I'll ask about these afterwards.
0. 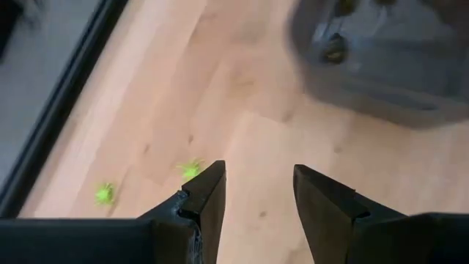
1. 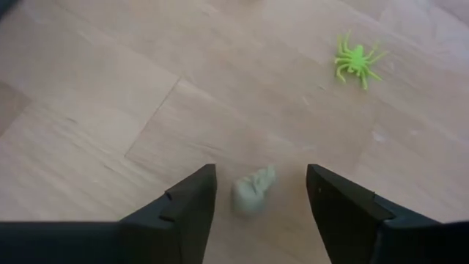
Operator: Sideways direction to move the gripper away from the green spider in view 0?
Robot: Right.
